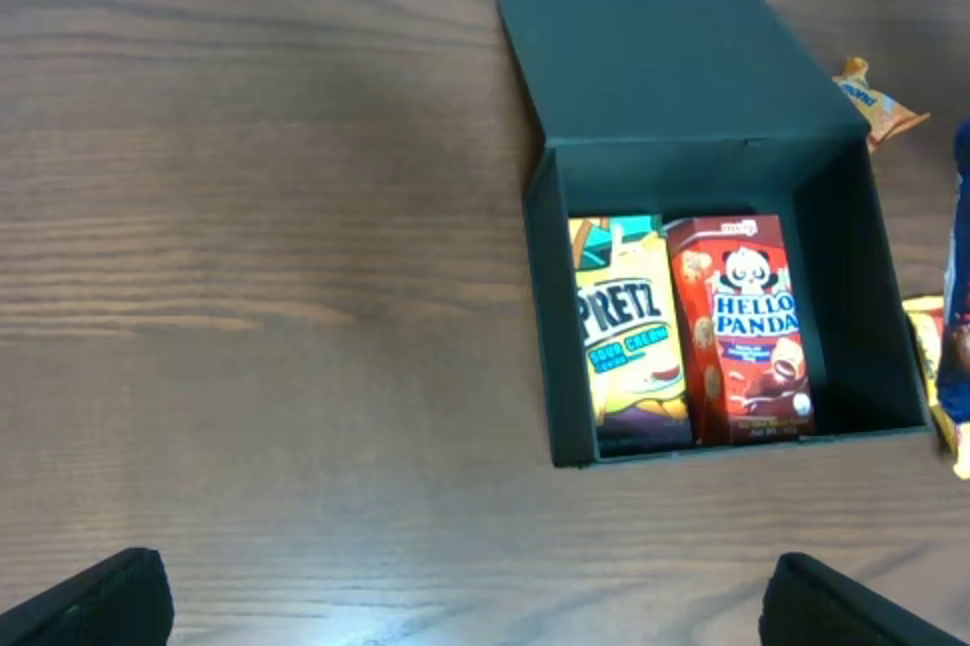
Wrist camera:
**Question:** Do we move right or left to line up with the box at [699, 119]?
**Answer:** Right.

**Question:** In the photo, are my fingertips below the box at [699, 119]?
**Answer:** Yes.

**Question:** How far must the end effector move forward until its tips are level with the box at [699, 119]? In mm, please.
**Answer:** 339 millimetres.

